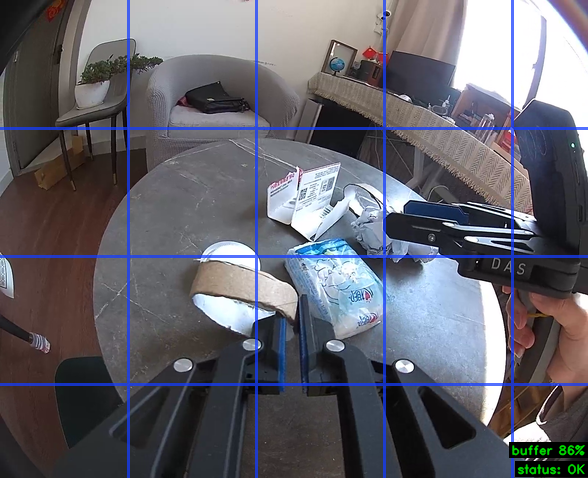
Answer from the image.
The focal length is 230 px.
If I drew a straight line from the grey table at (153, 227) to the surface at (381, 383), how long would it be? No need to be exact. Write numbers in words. Eighteen centimetres
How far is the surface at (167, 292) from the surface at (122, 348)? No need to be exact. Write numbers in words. Five centimetres
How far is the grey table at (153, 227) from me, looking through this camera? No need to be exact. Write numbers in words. Sixteen centimetres
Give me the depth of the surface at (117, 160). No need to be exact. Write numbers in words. One hundred nine centimetres
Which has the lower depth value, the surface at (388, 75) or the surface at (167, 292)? The surface at (167, 292)
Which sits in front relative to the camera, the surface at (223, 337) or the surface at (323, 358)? The surface at (323, 358)
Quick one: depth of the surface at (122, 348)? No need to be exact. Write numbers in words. Nine centimetres
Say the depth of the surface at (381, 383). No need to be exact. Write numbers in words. Six centimetres
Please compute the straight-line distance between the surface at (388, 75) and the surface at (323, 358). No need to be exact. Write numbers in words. One hundred ninety-three centimetres
